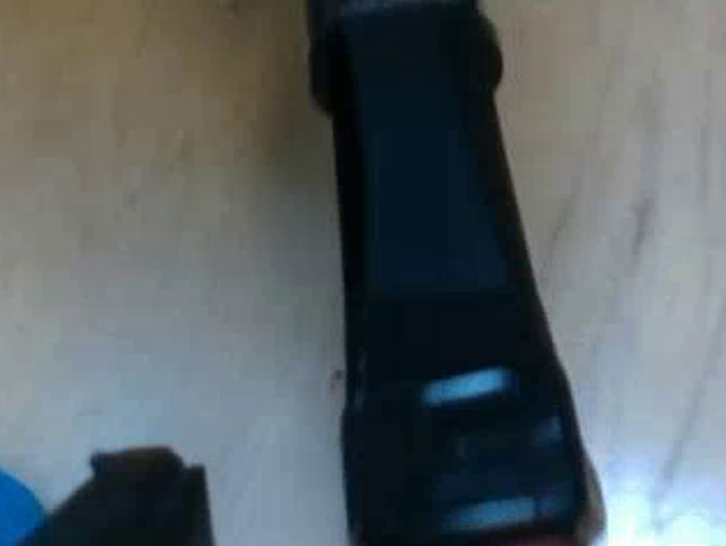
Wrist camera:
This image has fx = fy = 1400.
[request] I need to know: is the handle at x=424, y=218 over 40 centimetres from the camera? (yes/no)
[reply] No.
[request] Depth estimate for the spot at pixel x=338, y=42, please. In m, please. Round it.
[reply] 0.18 metres.
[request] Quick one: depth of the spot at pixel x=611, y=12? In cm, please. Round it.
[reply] 35 centimetres.
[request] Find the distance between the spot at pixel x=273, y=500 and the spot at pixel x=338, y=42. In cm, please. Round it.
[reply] 16 centimetres.
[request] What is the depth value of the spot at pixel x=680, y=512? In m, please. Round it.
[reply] 0.30 metres.
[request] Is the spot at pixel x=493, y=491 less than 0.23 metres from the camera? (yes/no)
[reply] Yes.
